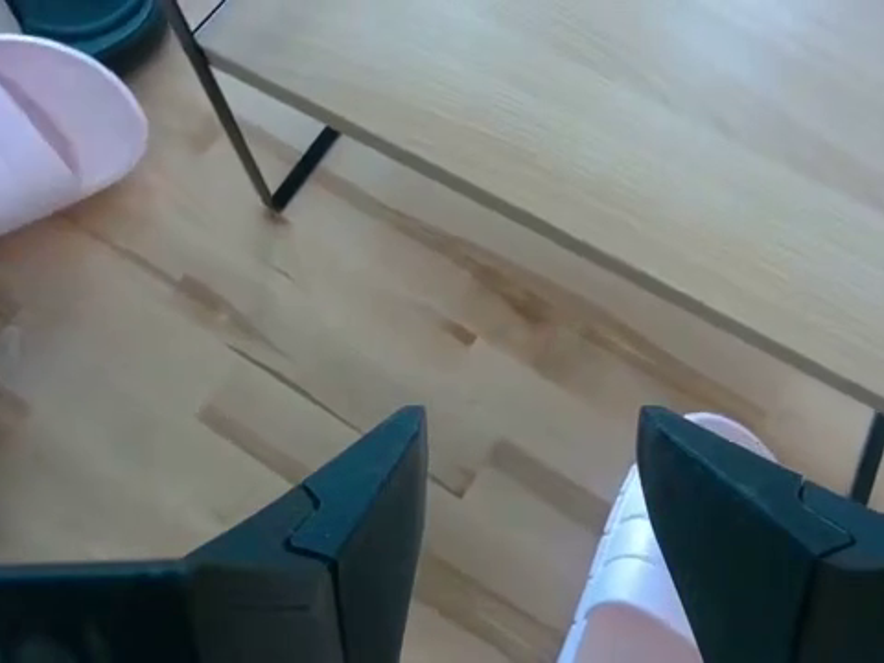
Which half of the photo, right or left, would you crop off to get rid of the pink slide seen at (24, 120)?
Left
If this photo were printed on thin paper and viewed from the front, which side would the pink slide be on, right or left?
Left
